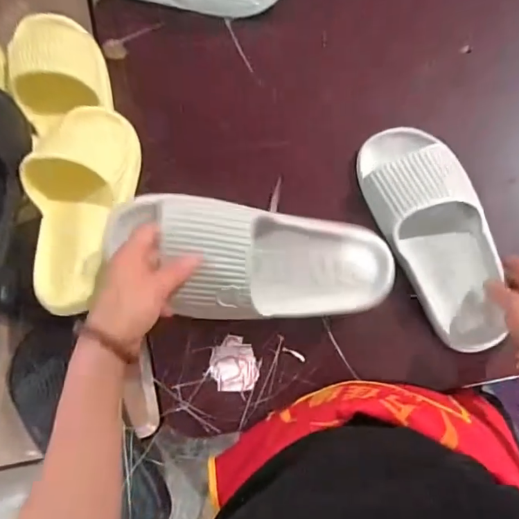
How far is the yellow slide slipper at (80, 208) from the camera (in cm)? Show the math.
Edge pixels: (121, 115), (41, 305)
True size across the line of sight: about 21.8 cm
Size in pixels = sqrt((121 - 41)^2 + (305 - 115)^2) = 206 px
Focal length: about 450 px
Distance from the camera = focal length * true size / size in pixels = 450 * 21.8 / 206 = 47.6 cm
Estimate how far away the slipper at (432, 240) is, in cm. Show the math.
Edge pixels: (386, 130), (494, 347)
True size across the line of sight: about 27.0 cm
Size in pixels = sqrt((494 - 386)^2 + (347 - 130)^2) = 242 px
Distance from the camera = focal length * true size / size in pixels = 450 * 27.0 / 242 = 50.2 cm
